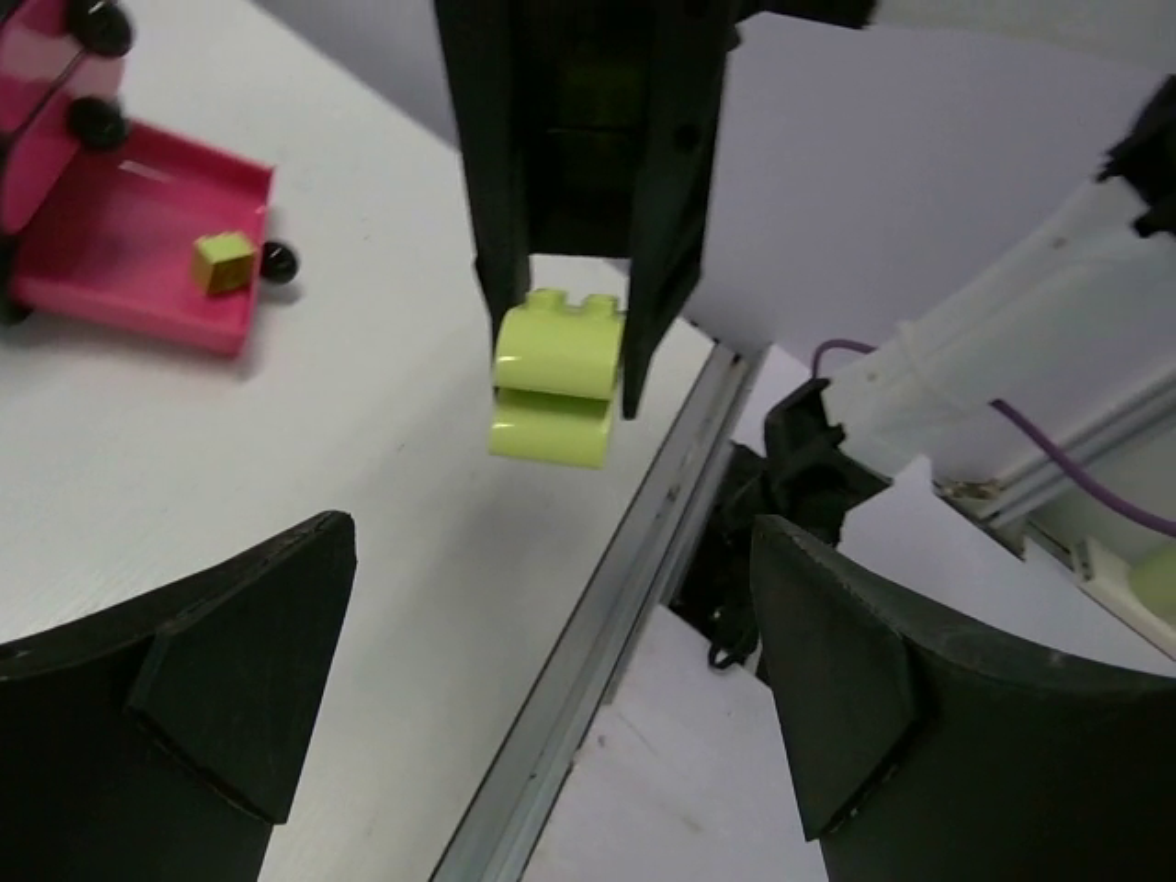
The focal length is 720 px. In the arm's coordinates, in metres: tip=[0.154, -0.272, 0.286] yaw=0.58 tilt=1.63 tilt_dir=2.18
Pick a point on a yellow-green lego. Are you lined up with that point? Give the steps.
Yellow-green lego: pixel (226, 256)
Where the gripper would land if lowered straight down: (293, 845)
Error right in the image ~ -0.138 m
Error up in the image ~ 0.315 m
Image right, in the arm's axes = (cos(yaw), sin(yaw)) = (cos(0.58), sin(0.58)) = (0.836, 0.548)
Image up, in the arm's axes = (-sin(yaw), cos(yaw)) = (-0.548, 0.836)
Move = error right * image right + error up * image up = -0.138 * (0.836, 0.548) + 0.315 * (-0.548, 0.836) = (-0.288, 0.188) m
Goal = tip + move = (0.154, -0.272) + (-0.288, 0.188) = (-0.134, -0.084) m
Distance to move = sqrt((-0.288)**2 + 0.188**2) = 0.344 m
Lined up (within 0.02 m)? 0.344 >= 0.02, so no
